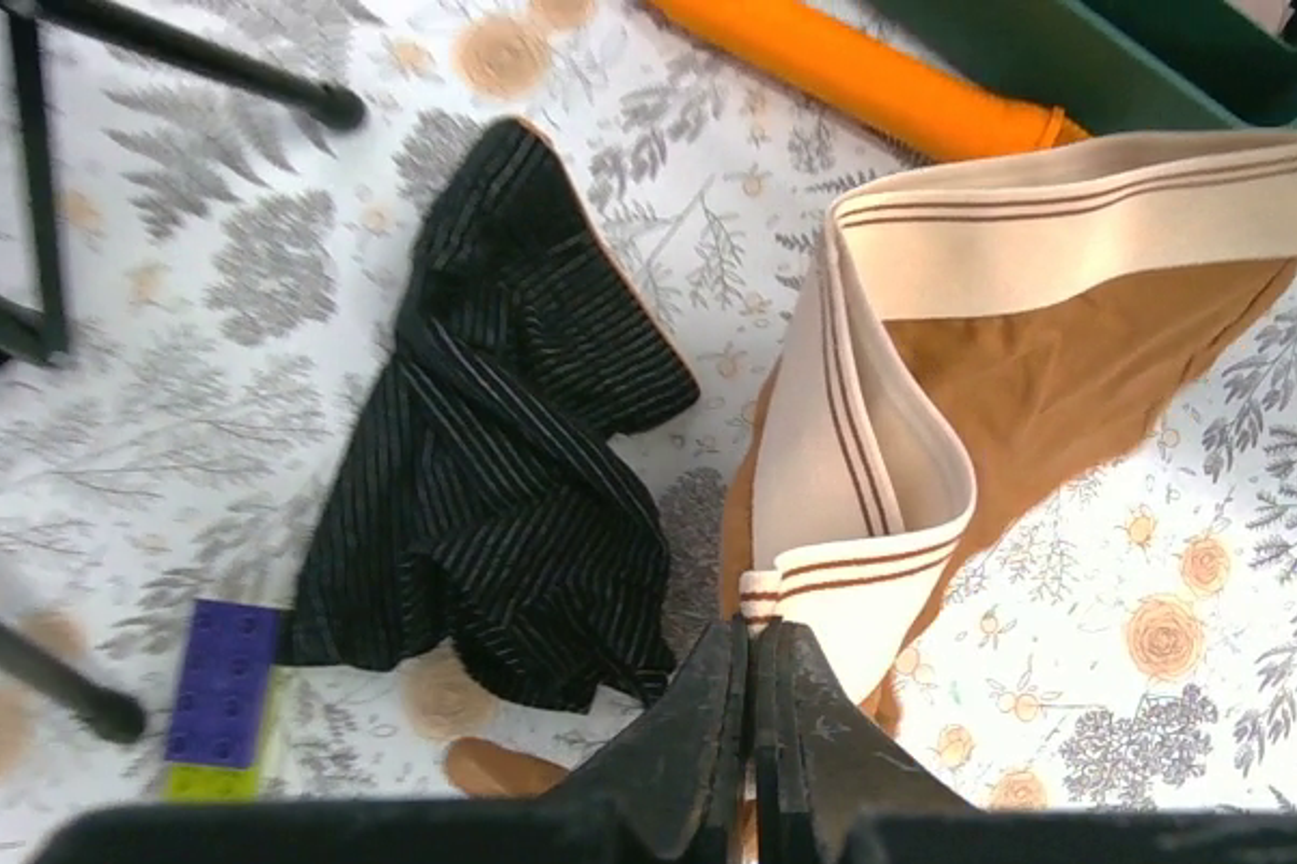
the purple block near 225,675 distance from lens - 35.8 centimeters.
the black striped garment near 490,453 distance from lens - 37.5 centimeters.
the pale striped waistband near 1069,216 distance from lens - 22.2 centimeters.
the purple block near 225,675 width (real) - 3.2 centimeters.
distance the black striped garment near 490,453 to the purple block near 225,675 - 13.3 centimeters.
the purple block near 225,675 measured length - 6.2 centimeters.
